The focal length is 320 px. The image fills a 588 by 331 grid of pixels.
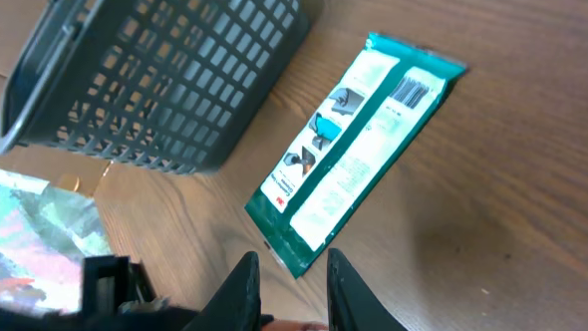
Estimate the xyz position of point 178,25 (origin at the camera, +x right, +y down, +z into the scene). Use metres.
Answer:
(-0.139, -0.170, 0.383)

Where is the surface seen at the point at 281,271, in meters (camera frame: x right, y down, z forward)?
(-0.016, 0.132, 0.406)

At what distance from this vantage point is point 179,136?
1.512ft

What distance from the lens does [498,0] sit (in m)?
0.354

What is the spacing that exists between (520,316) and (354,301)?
271mm

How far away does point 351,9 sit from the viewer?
48.7 centimetres

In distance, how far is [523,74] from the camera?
315 millimetres

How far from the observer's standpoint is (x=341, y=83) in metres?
0.433

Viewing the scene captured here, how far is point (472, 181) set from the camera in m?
0.311

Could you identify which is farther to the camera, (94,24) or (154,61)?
(154,61)

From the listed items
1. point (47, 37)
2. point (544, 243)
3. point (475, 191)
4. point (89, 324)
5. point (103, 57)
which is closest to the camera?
point (89, 324)

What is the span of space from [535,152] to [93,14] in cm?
43.3

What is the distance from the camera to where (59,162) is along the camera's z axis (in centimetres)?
77.9

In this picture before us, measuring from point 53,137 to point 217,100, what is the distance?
0.682ft

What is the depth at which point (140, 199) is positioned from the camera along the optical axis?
0.679m

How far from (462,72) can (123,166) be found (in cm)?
75.2

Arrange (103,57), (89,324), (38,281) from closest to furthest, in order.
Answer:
(89,324) < (103,57) < (38,281)

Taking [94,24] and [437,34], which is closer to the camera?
[94,24]

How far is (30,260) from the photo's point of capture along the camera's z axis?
823 millimetres

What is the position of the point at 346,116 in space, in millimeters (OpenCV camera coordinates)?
(66, -62, 409)

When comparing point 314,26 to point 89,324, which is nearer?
point 89,324

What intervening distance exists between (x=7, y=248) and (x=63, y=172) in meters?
0.227

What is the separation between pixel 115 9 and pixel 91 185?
2.190ft
